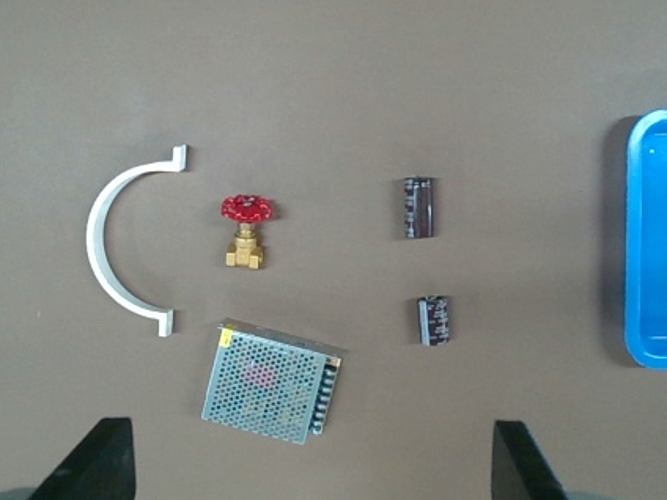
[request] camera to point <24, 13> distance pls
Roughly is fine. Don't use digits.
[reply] six hundred thirty-two millimetres
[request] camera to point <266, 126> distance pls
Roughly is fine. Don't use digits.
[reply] six hundred thirty-five millimetres
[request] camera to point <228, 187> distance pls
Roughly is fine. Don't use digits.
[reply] six hundred forty-five millimetres
